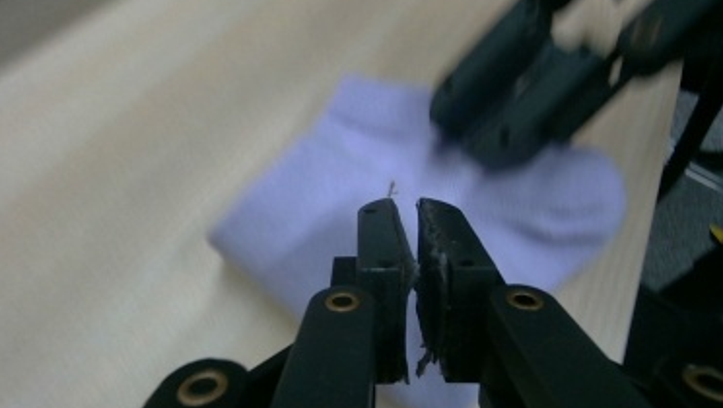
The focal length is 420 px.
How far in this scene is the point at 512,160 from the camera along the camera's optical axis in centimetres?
10.7

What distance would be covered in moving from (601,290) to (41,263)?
18.2 centimetres

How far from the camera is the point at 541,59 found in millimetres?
103

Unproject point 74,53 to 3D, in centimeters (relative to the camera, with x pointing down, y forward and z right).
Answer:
(-5.6, 15.8, -10.6)

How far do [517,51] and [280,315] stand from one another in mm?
97

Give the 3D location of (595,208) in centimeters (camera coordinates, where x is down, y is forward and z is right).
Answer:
(0.2, 14.5, 8.2)

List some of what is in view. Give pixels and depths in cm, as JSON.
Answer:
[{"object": "cloth", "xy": [321, 195], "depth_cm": 13.3}]

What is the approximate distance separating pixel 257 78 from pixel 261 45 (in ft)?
0.061

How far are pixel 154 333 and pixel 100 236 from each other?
35mm

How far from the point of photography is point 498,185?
14.8cm

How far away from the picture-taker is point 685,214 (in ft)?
3.687

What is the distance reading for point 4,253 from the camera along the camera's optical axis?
0.121 meters

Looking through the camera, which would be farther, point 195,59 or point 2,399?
point 195,59

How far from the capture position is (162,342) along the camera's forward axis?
0.118 m

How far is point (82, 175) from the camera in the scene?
5.37 inches

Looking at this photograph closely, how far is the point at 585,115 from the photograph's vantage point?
4.00 inches

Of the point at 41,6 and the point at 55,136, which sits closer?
the point at 55,136

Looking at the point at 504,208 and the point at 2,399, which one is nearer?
the point at 2,399
